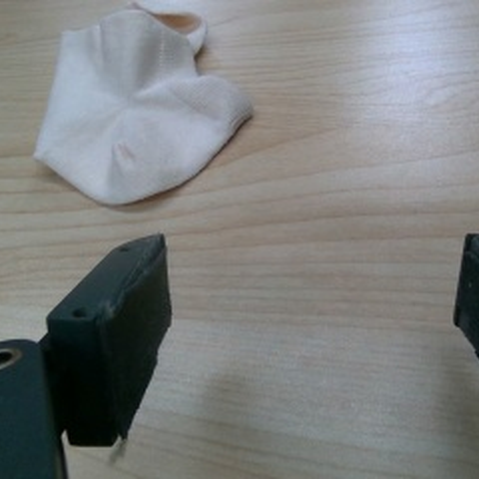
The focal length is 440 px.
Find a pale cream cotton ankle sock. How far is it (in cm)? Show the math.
Position in the image: (142, 118)
Edges: (39, 141), (202, 76)
Apparent size = √((202 - 39)² + (141 - 76)²) = 175 px
True size ≈ 7.4 cm
Depth = focal length × true size / apparent size = 440 × 7.4 / 175 = 18.6 cm
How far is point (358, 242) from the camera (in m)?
0.137
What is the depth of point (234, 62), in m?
0.212
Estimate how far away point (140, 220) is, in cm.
15.7
